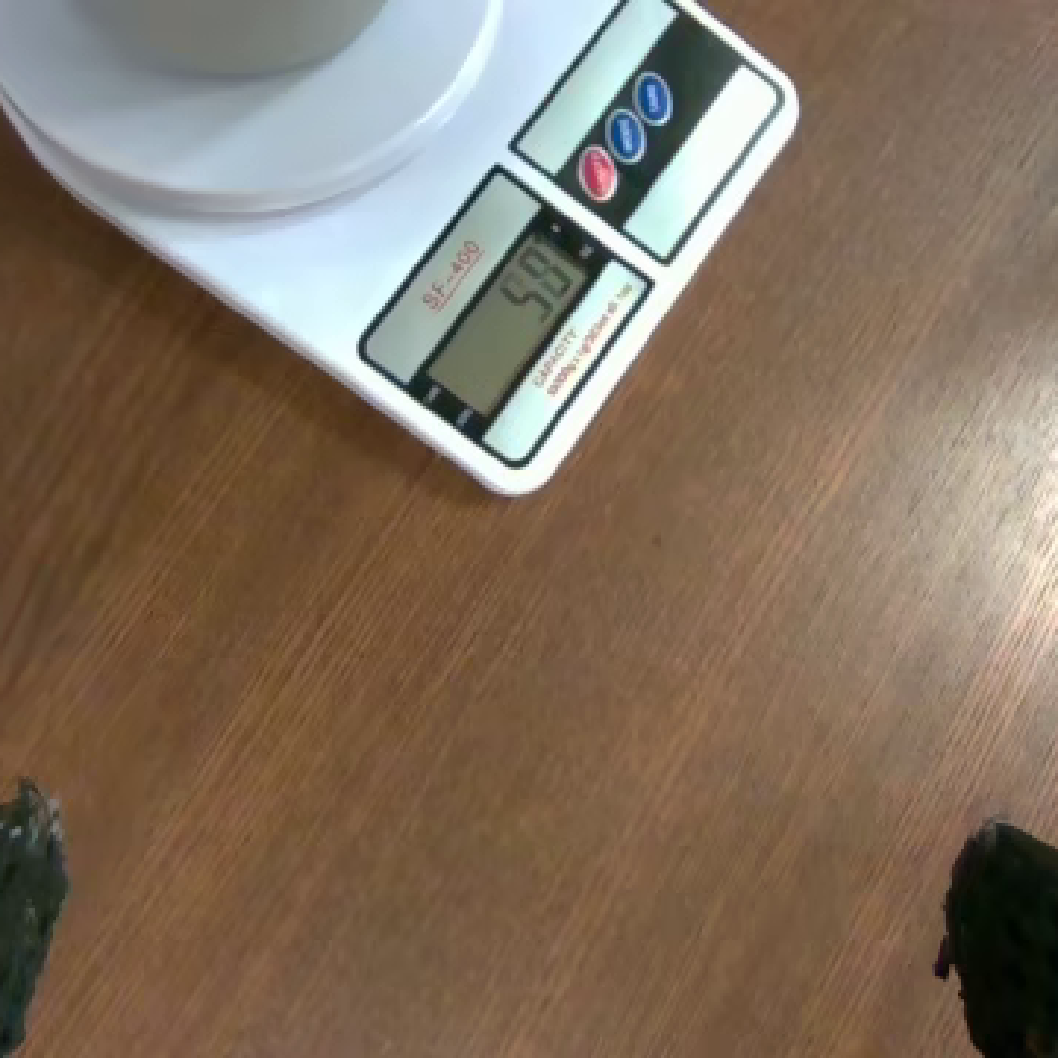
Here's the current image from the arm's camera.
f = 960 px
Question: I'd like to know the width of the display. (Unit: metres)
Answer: 0.020 metres.

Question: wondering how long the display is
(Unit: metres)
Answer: 0.050 metres.

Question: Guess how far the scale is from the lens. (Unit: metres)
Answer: 0.263 metres.

